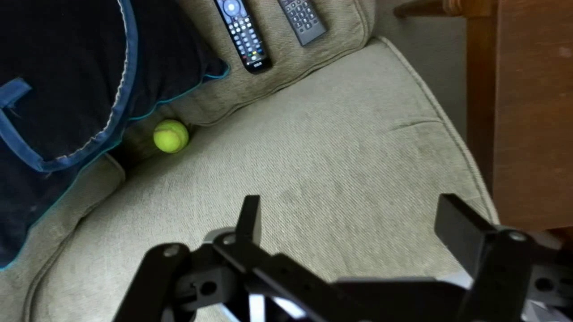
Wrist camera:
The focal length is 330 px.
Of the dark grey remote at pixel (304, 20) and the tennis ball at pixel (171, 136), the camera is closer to the dark grey remote.
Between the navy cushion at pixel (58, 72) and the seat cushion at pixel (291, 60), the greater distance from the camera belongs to the seat cushion.
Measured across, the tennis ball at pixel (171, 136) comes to 7 centimeters.
